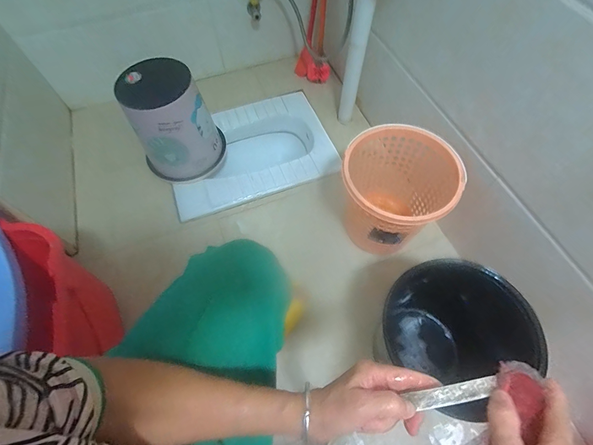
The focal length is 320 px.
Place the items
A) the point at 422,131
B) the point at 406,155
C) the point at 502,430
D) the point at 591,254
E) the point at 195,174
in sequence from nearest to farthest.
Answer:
the point at 502,430 < the point at 591,254 < the point at 422,131 < the point at 406,155 < the point at 195,174

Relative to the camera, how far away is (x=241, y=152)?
48.46 inches

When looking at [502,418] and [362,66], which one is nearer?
[502,418]

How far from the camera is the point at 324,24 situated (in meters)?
1.166

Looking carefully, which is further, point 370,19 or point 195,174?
point 195,174

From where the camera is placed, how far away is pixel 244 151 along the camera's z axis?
123.3cm

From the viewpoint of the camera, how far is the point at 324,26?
3.833 feet

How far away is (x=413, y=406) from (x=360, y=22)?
3.066 feet

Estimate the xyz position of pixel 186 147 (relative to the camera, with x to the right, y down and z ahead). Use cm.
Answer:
(-34.4, -23.4, 99.8)

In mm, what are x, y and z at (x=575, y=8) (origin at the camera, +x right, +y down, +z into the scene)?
(405, -311, 463)

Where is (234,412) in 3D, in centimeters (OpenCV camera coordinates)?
(-6.0, 18.4, 30.8)

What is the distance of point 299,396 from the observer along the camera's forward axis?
1.052 feet

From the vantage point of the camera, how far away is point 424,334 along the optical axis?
80.1cm

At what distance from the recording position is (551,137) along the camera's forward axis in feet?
1.821

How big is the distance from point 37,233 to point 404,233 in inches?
30.95

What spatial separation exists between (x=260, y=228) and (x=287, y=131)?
0.434m

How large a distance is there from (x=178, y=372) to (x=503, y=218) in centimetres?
72.2

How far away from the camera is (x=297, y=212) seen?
102.4 cm

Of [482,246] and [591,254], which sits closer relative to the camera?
[591,254]

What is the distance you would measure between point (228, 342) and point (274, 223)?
0.657 m

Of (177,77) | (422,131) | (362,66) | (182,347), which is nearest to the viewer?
(182,347)

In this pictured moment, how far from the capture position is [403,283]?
1.971ft

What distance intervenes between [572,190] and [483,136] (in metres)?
0.208
